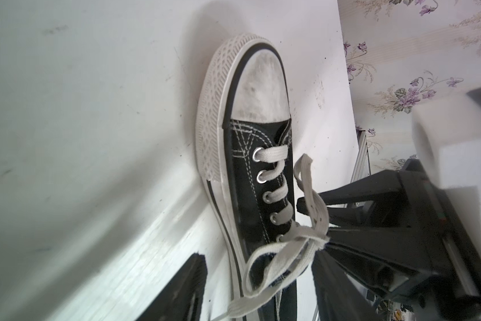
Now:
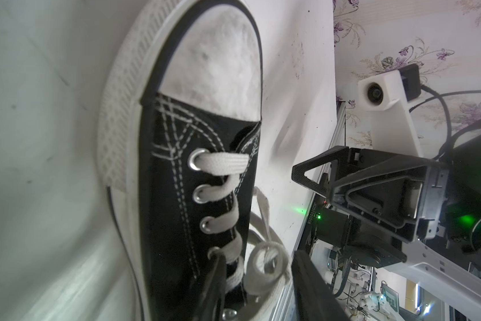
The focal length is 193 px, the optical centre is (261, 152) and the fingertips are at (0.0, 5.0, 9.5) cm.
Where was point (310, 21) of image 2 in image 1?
[326, 65]
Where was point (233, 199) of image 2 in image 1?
[282, 178]
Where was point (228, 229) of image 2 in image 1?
[281, 199]
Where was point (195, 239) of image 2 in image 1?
[261, 208]
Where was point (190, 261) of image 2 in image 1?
[263, 222]
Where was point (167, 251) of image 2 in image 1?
[248, 215]
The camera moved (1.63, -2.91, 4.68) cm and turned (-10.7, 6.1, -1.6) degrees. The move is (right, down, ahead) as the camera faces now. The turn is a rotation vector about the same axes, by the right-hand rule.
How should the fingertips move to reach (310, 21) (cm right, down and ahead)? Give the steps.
Same point in image 1: (326, 65)
Lens distortion: small
Without the rotation = (326, 65) rotated by (10.7, -6.1, 1.6) degrees = (313, 23)
Disparity in x = 313 - 310 = 3 px, too small to triangulate
Depth ≈ 24.5 cm
Right of the camera ≈ 6.2 cm
Down from the camera ≈ -15.5 cm
Offset = (right, down, depth) - fingertips = (6.2, -15.5, 24.5) - (0.0, 5.0, 9.5) = (6.2, -20.5, 15.0) cm
If I closed now, would that point be between the fingertips? no
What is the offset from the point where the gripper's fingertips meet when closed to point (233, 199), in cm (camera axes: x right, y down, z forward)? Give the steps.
Same point in image 1: (282, 178)
Lens distortion: small
Without the rotation = (282, 178) rotated by (10.7, -6.1, 1.6) degrees = (261, 142)
Disparity in y = 142 - 199 = -57 px
Pixels from centre = 142 - 152 = -10 px
Depth = (focal length * move down - pixels from centre * move ahead) / disparity = (193 * (-2.91) - (-10) * 4.68) / (-57) = (-561.63 - (-46.8)) / (-57) = -514.83 / (-57) = 9.0 cm
Right of the camera = (x - centre x) * depth / focal length = (233 - 261) * 9.0 / 193 = -1.3 cm
Down from the camera = (y - centre y) * depth / focal length = (199 - 152) * 9.0 / 193 = 2.2 cm
Offset = (right, down, depth) - fingertips = (-1.3, 2.2, 9.0) - (0.0, 5.0, 9.5) = (-1.3, -2.8, -0.5) cm
If I closed now, would that point be between the fingertips? no
